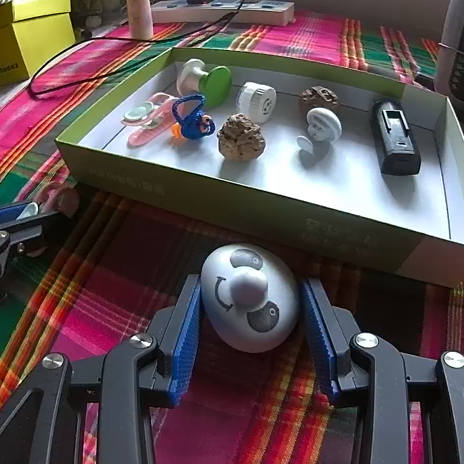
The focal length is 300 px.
Cropping slivers off the image's lower edge, which object is lost sooner, the black rectangular block seen at (395, 144) or the white egg-shaped hook?

the white egg-shaped hook

Compared with the black rectangular block seen at (395, 144), does the white egg-shaped hook have more room between it and the photo's top edge?

yes

A hand reaching in from which edge of the photo is more likely to knock the black rectangular block seen at (395, 144), right or left?

right

If the camera moved only as far as the white egg-shaped hook is away, would it still fall short of the black rectangular block seen at (395, 144)?

yes

If you edit the photo so the rough walnut and the black rectangular block seen at (395, 144) trade places, would the rough walnut then be on the left or right of the black rectangular block seen at (395, 144)?

right

